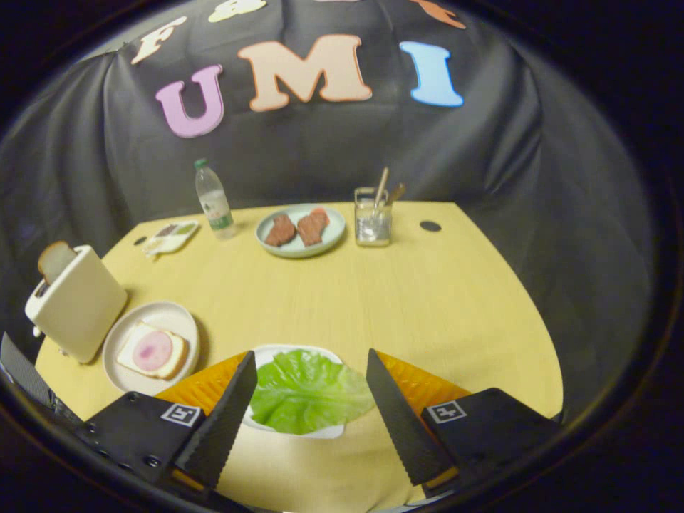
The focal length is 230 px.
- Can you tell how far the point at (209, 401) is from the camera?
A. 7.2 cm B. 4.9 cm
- A
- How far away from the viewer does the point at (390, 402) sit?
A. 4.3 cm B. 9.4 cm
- B
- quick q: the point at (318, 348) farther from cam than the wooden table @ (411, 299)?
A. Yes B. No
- B
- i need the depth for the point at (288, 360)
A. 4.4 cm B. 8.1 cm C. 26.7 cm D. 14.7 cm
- C
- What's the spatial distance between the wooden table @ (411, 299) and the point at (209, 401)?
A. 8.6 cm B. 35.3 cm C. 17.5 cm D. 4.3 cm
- B
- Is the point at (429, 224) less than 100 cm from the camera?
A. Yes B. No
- A
